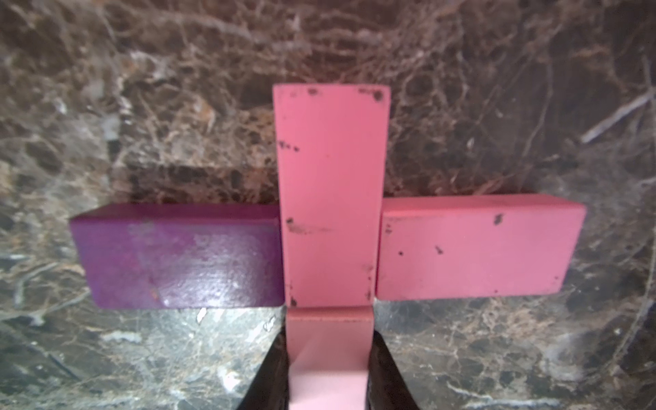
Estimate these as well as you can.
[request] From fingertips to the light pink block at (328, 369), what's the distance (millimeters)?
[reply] 13 mm
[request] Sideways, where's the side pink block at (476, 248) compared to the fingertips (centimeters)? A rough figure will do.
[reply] right 5 cm
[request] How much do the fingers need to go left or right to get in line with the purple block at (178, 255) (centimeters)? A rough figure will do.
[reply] left 4 cm
